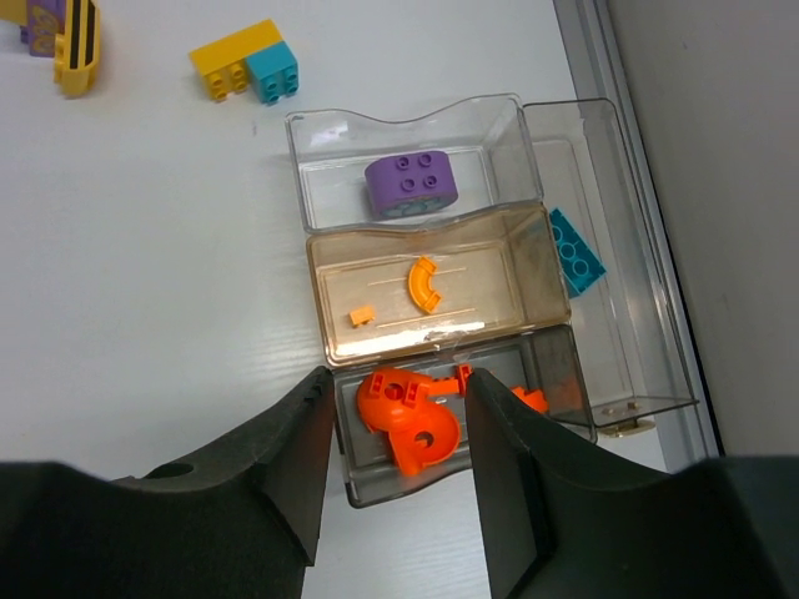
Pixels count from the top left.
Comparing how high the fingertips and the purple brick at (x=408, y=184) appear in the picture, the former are lower.
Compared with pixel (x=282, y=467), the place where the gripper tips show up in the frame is higher.
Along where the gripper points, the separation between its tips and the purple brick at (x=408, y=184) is 20 centimetres.
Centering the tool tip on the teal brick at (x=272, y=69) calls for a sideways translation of 9 centimetres to the left.
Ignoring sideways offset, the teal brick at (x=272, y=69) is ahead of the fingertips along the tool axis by 27 centimetres.
